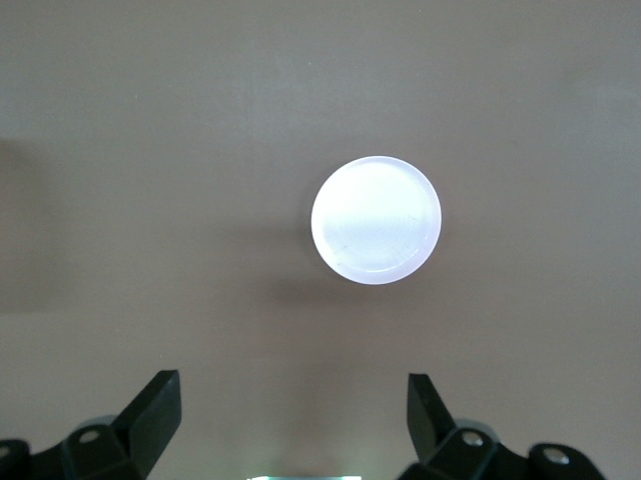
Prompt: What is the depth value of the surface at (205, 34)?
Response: approximately 20.1 in

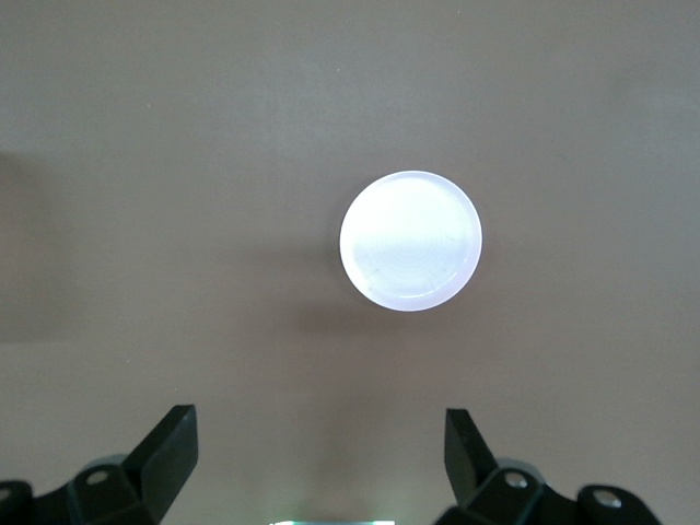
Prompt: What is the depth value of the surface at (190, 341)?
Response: approximately 23.3 in

